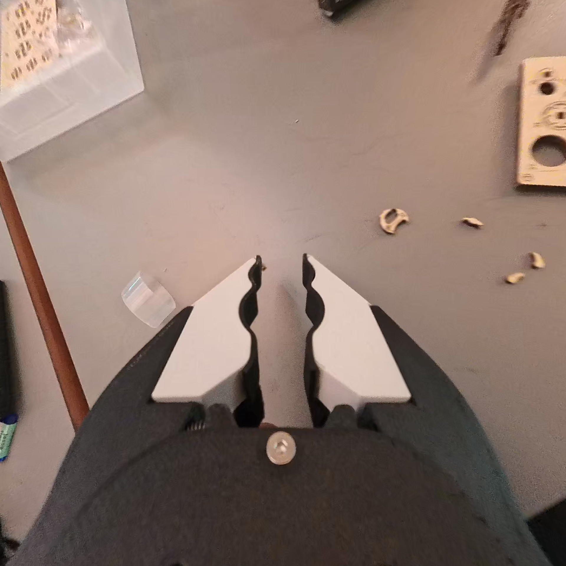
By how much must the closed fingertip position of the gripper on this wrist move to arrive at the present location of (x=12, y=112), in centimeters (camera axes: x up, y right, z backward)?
(13.7, -24.2, -6.1)

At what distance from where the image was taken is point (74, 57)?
0.195 metres

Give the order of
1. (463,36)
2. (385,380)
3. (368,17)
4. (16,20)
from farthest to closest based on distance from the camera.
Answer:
(16,20) → (368,17) → (463,36) → (385,380)

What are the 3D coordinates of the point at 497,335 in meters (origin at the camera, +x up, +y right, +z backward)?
(-0.032, 0.128, -0.141)

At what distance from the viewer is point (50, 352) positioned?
207 mm

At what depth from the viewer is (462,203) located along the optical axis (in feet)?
0.522

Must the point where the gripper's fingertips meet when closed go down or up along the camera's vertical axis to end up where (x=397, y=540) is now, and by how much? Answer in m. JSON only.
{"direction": "down", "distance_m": 0.057}

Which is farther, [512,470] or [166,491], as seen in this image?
[512,470]

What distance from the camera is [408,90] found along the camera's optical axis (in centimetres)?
18.2

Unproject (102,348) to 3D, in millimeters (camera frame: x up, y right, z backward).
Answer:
(-54, -151, -198)

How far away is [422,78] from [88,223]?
31.1 centimetres

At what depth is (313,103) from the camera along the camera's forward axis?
198 millimetres

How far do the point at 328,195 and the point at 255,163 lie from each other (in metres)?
0.070

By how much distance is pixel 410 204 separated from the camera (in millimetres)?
167

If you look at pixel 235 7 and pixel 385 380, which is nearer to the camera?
pixel 385 380

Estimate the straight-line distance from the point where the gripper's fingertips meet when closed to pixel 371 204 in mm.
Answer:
79

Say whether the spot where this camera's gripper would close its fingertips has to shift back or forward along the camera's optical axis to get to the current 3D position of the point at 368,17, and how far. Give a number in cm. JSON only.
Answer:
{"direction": "forward", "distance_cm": 5.0}

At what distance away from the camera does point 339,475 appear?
1.78 inches

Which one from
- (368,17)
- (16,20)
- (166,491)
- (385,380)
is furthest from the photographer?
(16,20)

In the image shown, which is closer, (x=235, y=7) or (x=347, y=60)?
(x=347, y=60)

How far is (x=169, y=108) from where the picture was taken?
23.1 centimetres

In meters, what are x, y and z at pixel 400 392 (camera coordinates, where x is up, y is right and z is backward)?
(-0.029, 0.031, -0.063)

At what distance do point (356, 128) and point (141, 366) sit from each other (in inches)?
8.28

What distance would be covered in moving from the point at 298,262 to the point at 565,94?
0.198m

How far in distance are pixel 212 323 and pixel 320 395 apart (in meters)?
0.044

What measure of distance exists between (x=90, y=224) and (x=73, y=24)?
0.258m

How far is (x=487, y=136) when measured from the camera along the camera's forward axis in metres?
0.163
